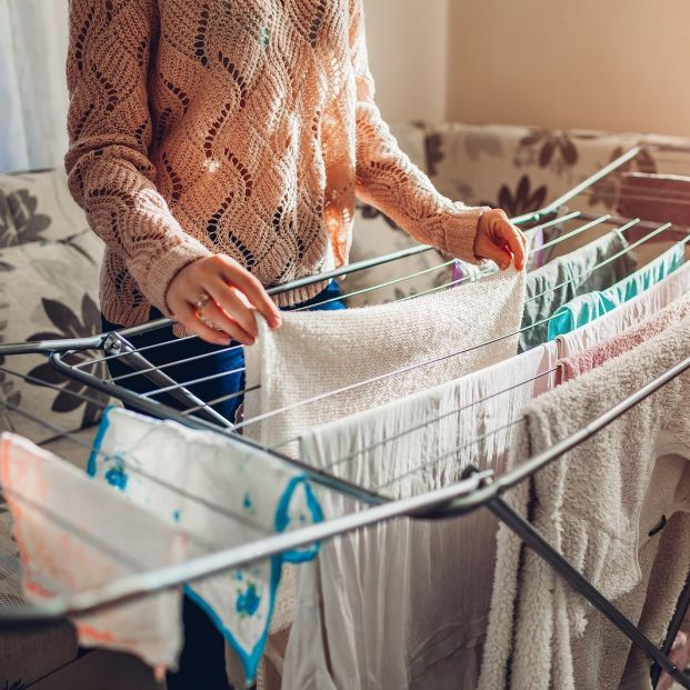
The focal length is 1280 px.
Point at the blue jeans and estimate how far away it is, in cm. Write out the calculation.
Position in the image: (201, 365)
Endpoints: (112, 376), (343, 307)
Size in pixels = √((343 - 112)² + (376 - 307)²) = 241 px
Real size ≈ 37.7 cm
Depth = focal length × real size / size in pixels = 1280 × 37.7 / 241 = 200.2 cm
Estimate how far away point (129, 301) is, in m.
1.957
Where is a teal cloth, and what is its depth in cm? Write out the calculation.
Position in the image: (615, 293)
Endpoints: (549, 331), (685, 253)
Size in pixels = √((685 - 549)² + (331 - 253)²) = 157 px
Real size ≈ 26.0 cm
Depth = focal length × real size / size in pixels = 1280 × 26.0 / 157 = 212.0 cm
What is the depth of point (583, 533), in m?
1.765
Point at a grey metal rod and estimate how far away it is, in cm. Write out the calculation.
Position in the image: (210, 426)
Endpoints: (50, 359), (387, 499)
Size in pixels = √((387 - 50)² + (499 - 359)²) = 365 px
Real size ≈ 45.9 cm
Depth = focal length × real size / size in pixels = 1280 × 45.9 / 365 = 161.0 cm
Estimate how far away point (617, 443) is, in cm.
179.4
